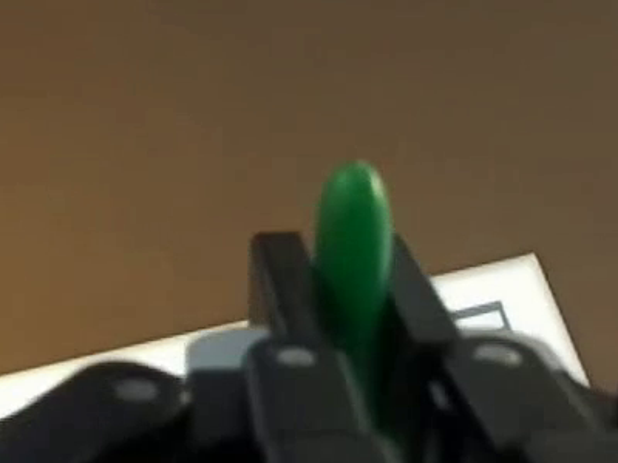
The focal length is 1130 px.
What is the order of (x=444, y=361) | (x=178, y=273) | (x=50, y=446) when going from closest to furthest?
1. (x=50, y=446)
2. (x=444, y=361)
3. (x=178, y=273)

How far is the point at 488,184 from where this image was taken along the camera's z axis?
8.122ft

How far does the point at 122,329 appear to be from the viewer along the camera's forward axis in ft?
7.586

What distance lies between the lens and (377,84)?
8.212 ft

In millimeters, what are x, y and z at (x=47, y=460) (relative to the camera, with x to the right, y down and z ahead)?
(-25, 22, 106)

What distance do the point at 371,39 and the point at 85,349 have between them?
3.024 feet

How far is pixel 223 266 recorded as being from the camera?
2.370 metres

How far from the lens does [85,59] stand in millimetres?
2438

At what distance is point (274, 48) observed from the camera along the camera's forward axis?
8.185ft

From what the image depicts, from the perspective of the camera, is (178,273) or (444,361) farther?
(178,273)

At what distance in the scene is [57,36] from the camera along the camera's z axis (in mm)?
2445

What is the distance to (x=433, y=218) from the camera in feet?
8.025

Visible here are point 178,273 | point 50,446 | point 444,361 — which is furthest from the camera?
point 178,273

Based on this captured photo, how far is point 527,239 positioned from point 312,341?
92.96 inches

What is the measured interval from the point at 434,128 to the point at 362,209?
236.8 centimetres

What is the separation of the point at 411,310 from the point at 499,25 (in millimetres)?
2497

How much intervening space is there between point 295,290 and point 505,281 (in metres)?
2.314

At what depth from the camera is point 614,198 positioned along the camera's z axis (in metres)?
2.485

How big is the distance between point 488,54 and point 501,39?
0.154 ft

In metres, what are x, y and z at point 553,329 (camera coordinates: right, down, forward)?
(0.485, 0.196, 2.417)

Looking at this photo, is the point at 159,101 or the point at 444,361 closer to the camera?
the point at 444,361

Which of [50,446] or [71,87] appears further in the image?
[71,87]

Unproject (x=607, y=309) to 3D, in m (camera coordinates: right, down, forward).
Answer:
(0.591, 0.154, 2.422)
